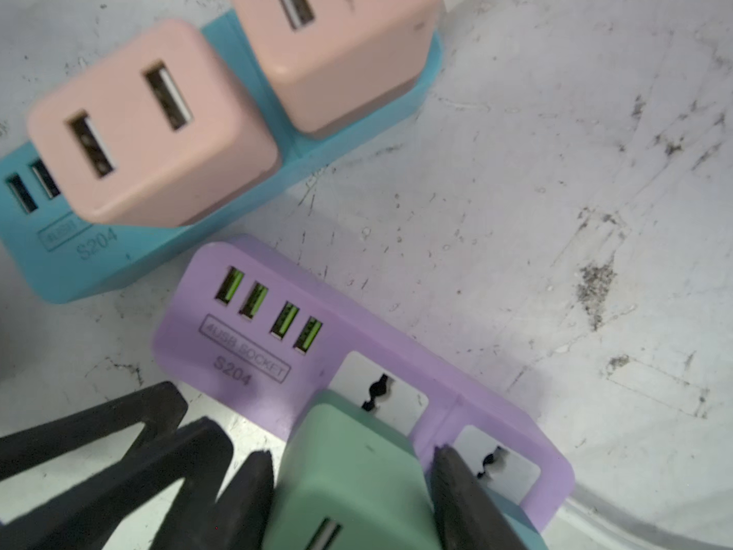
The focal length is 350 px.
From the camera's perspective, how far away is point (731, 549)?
0.584 ft

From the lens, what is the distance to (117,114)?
0.066 metres

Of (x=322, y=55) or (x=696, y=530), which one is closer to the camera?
(x=322, y=55)

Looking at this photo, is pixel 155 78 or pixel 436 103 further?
pixel 436 103

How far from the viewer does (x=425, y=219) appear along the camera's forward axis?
5.84 inches

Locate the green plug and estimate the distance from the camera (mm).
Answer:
(353, 488), 82 mm

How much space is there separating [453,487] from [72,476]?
0.181m

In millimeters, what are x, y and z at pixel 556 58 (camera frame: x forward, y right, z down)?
(142, 76, -81)

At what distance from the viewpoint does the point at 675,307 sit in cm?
15.9

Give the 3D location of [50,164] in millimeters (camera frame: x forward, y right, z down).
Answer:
(66, -64, -21)

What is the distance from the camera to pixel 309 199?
0.474ft

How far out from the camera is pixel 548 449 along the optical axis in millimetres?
132

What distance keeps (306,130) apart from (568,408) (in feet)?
0.521

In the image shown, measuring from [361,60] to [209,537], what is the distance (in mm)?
94

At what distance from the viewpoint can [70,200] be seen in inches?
2.66

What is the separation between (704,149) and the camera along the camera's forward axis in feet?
0.492

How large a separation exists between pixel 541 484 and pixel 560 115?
0.442ft

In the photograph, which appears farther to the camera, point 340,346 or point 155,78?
point 340,346
